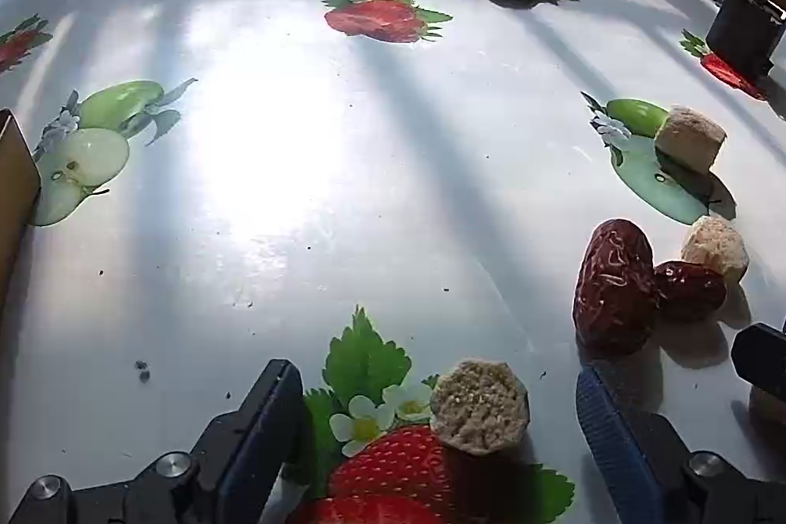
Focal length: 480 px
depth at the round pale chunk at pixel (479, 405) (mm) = 105
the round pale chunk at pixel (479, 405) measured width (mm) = 22
